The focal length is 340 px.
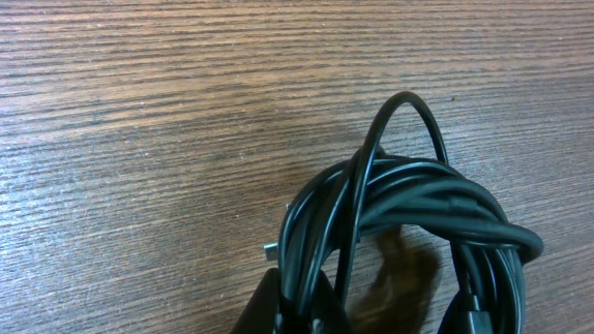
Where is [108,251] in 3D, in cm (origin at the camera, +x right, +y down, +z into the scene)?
(-5.9, 2.7, 10.4)

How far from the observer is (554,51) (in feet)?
0.552

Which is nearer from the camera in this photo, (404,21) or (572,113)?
(404,21)

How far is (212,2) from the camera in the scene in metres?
0.122

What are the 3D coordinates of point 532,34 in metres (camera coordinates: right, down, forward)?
(0.117, -0.066, 0.165)

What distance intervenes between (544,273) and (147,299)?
0.551ft

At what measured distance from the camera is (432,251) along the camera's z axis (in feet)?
0.447

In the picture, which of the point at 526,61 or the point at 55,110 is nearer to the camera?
the point at 55,110

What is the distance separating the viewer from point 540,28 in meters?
0.167

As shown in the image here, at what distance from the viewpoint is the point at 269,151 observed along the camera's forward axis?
0.402 feet

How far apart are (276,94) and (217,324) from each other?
3.25 inches

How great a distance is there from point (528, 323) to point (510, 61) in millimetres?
121

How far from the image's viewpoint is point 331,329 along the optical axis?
0.201 ft

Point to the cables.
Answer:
(421,203)

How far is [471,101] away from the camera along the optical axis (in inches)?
5.91

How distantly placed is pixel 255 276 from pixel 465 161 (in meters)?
0.101

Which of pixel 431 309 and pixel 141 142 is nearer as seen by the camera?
pixel 141 142

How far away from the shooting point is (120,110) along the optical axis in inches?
4.33
